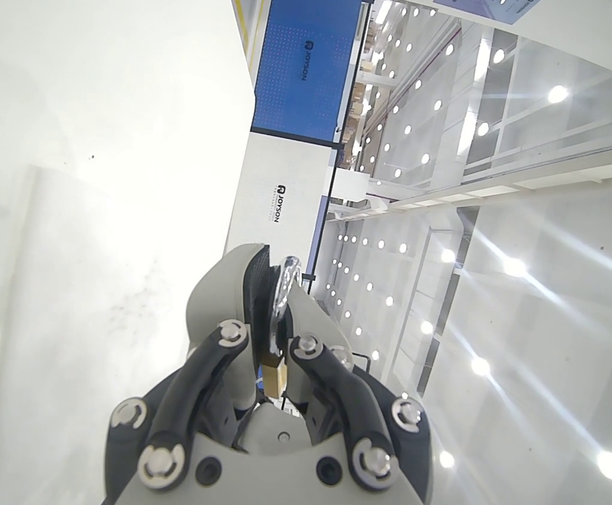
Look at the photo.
Q: The spot at pixel (274, 385) is it farther from camera than the spot at pixel (300, 33)?
A: no
Q: What's the range from the camera to the spot at pixel (139, 190), in m?
A: about 0.23 m
Q: Distance to the spot at pixel (393, 275) exceeds distance to the spot at pixel (61, 55) by how much, in m?
A: about 5.94 m
Q: How distant is the spot at pixel (274, 385) from the spot at pixel (139, 190), in m?
A: about 0.20 m
